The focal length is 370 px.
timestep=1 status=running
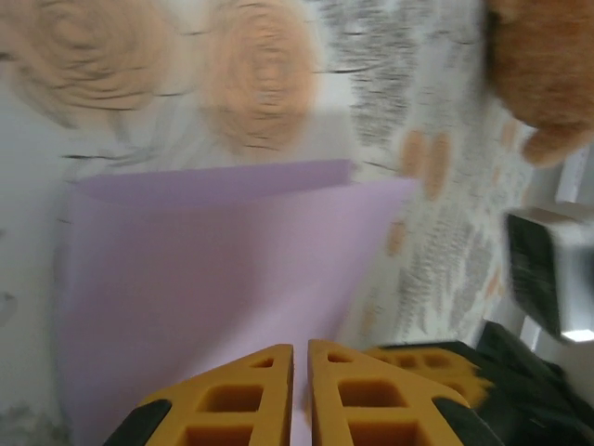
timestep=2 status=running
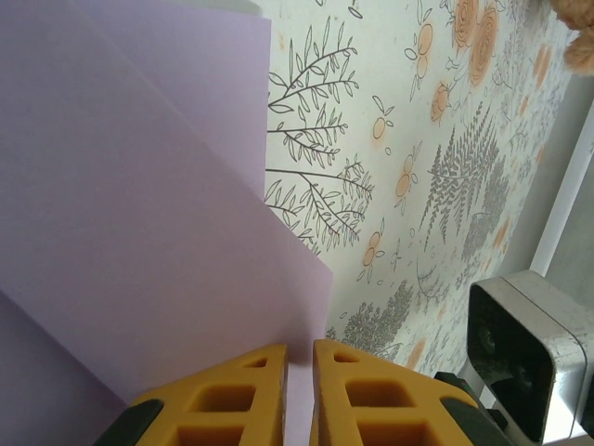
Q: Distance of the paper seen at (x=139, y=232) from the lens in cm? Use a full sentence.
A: In this image, the depth of the paper seen at (x=139, y=232) is roughly 6.4 cm.
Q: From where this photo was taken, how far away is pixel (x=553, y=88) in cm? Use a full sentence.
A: Pixel (x=553, y=88) lies at roughly 44.2 cm from the camera.
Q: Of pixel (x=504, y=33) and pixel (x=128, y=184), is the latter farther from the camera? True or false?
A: false
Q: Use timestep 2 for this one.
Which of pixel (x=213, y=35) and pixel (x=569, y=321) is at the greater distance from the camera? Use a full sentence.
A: Of pixel (x=213, y=35) and pixel (x=569, y=321), the camera is farther from pixel (x=569, y=321).
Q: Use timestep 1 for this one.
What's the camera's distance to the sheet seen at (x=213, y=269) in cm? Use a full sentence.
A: The sheet seen at (x=213, y=269) is at a depth of 9.1 cm.
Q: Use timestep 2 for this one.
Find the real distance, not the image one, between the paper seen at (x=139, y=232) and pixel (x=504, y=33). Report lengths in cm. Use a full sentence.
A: The distance from the paper seen at (x=139, y=232) to pixel (x=504, y=33) is 24.8 cm.
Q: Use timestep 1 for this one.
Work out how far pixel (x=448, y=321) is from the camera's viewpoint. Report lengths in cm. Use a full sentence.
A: Pixel (x=448, y=321) lies at roughly 32.4 cm from the camera.
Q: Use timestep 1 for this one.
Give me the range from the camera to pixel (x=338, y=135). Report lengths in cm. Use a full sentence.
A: Pixel (x=338, y=135) has a depth from the camera of 12.2 cm.
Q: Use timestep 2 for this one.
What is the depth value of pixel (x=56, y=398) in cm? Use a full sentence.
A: The z-distance from the camera to pixel (x=56, y=398) is 6.5 cm.
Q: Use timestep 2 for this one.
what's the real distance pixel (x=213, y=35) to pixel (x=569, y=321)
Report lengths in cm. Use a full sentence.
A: In the real scene, pixel (x=213, y=35) and pixel (x=569, y=321) are separated by 12.8 cm, point to point.
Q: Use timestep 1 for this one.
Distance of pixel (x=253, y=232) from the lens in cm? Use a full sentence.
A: Pixel (x=253, y=232) sits 9.9 cm from the camera.
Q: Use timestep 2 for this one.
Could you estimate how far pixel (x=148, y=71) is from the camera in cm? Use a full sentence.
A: The distance from the camera to pixel (x=148, y=71) is 6.3 cm.
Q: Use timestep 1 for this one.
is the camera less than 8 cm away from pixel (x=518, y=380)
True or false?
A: false
